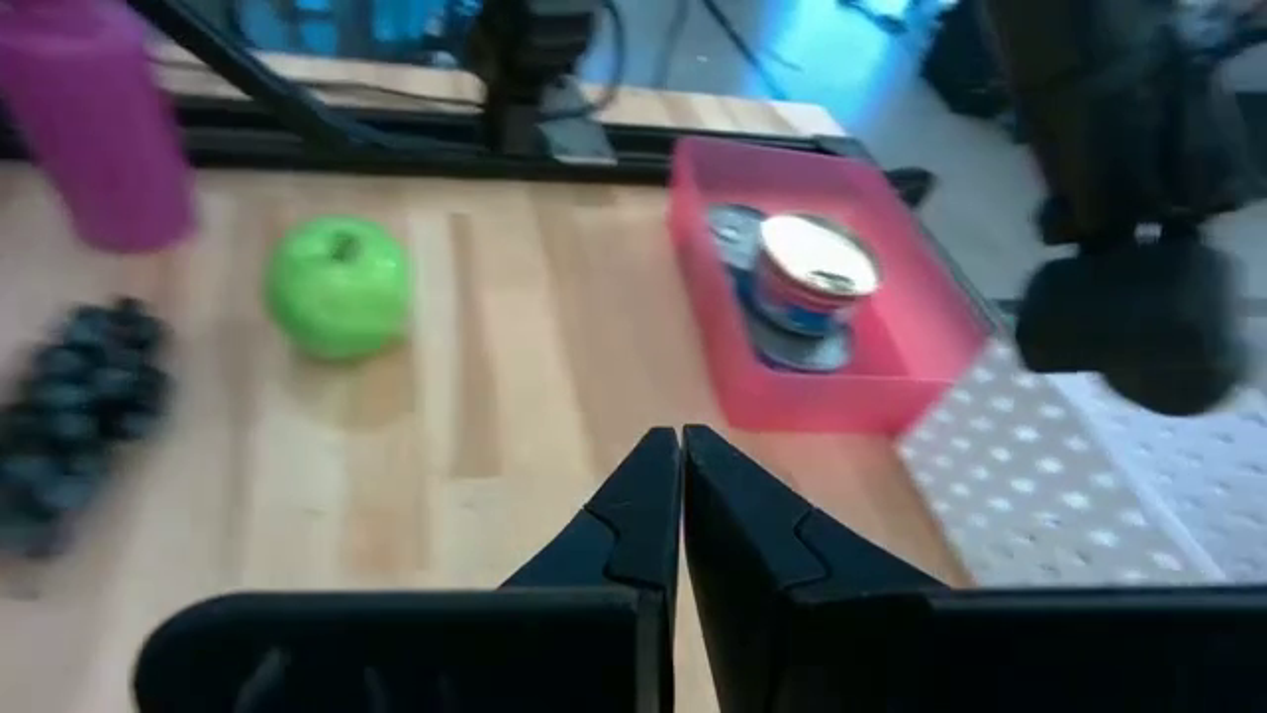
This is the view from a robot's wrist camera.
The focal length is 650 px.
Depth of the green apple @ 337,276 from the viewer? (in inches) about 14 inches
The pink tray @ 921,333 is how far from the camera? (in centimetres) about 49 centimetres
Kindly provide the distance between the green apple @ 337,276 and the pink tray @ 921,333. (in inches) about 16 inches
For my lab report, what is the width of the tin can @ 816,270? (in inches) about 3 inches
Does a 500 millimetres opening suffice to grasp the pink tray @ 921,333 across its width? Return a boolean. true
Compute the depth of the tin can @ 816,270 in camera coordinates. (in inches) about 17 inches
